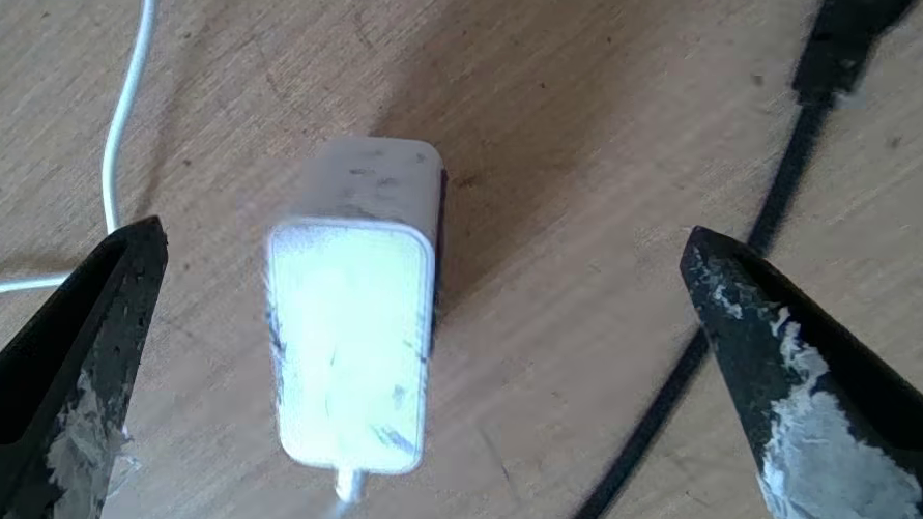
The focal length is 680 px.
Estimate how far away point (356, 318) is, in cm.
11.8
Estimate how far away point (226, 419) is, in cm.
19.0
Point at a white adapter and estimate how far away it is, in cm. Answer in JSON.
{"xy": [352, 243], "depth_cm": 11.2}
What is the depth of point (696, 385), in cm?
17.1
